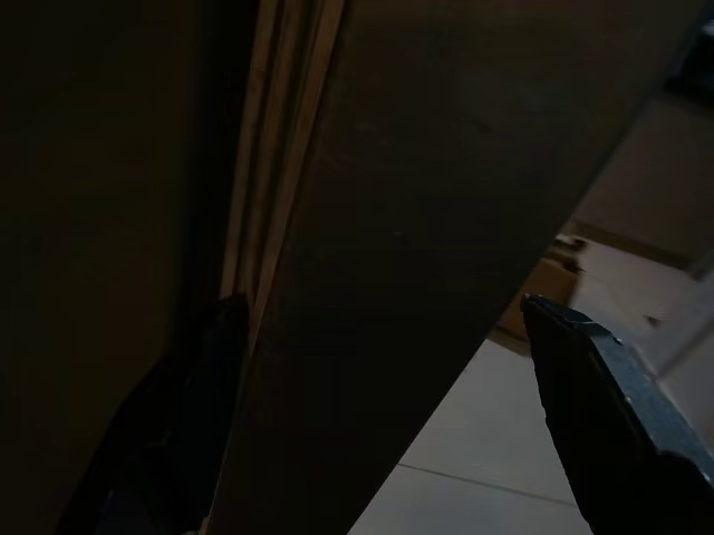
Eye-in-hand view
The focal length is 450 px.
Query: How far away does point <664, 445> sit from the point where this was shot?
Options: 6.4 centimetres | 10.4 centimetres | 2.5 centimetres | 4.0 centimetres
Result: 6.4 centimetres
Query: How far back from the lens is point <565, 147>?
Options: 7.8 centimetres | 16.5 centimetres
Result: 7.8 centimetres
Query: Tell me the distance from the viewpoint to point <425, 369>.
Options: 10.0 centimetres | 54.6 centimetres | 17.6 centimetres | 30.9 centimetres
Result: 10.0 centimetres
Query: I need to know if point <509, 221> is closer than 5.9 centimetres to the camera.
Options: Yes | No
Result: No
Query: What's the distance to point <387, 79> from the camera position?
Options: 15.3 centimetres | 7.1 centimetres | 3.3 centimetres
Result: 7.1 centimetres
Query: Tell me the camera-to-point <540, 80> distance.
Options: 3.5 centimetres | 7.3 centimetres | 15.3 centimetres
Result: 7.3 centimetres
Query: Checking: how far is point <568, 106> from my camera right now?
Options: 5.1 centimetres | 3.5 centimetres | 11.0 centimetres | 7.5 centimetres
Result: 7.5 centimetres
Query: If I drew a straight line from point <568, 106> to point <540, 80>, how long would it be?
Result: 0.7 centimetres
